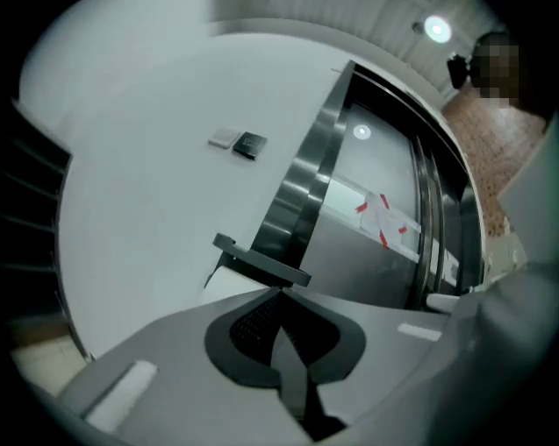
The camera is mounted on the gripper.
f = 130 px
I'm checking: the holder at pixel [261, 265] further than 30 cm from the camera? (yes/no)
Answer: No
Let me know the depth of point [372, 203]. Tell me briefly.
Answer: Close to 59.7 cm.
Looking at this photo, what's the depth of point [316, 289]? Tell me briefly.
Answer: Approximately 49.4 cm.
